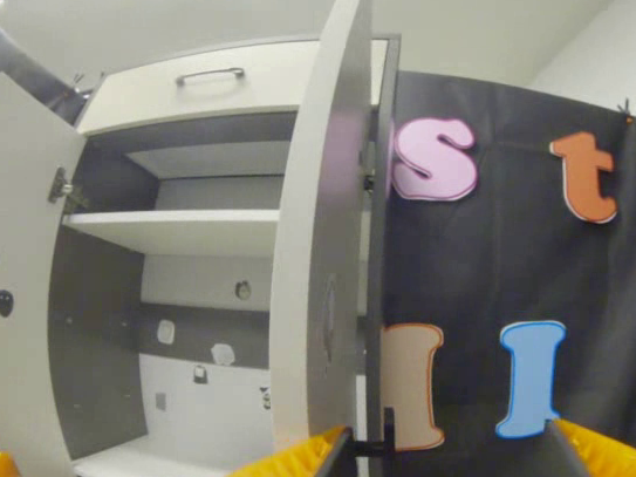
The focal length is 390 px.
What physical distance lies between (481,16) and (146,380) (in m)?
2.324

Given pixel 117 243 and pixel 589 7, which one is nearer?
pixel 117 243

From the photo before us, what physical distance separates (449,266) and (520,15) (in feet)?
6.137

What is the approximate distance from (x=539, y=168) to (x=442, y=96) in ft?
1.041

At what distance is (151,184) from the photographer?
77.1 cm

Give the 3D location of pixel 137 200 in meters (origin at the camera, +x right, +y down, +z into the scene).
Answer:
(-0.387, -0.094, 0.726)

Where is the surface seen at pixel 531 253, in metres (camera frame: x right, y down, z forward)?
(0.452, 0.032, 0.705)

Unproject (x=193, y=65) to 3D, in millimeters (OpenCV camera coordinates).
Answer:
(-224, -312, 532)

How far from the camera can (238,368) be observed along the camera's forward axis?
2.214 ft

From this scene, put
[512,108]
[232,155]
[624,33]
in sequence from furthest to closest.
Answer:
[624,33] → [512,108] → [232,155]

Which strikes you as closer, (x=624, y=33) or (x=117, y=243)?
(x=117, y=243)

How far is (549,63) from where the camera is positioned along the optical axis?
1.856 m

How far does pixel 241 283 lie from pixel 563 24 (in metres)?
2.224

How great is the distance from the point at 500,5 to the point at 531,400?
211.9 cm

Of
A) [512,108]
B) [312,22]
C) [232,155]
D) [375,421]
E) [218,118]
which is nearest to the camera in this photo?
[375,421]

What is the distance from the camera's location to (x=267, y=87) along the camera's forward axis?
480 mm

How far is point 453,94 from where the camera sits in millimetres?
844

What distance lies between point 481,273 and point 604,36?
173.4 cm

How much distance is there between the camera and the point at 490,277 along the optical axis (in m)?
0.711

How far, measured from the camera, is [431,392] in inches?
27.17

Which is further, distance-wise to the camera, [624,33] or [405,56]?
[405,56]

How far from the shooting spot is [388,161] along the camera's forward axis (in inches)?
16.35

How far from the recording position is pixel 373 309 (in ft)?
1.202
